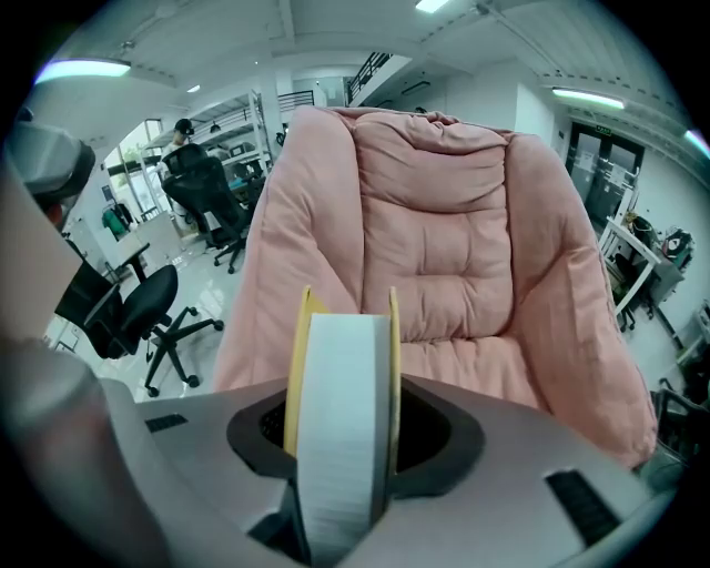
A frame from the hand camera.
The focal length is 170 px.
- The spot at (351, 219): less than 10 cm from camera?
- No
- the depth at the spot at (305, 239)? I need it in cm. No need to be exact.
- 22 cm
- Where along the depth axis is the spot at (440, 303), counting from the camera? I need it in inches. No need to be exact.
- 13 in
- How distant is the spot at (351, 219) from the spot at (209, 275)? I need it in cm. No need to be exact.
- 175 cm
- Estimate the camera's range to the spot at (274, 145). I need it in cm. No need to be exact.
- 181 cm
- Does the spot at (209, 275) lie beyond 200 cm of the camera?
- No
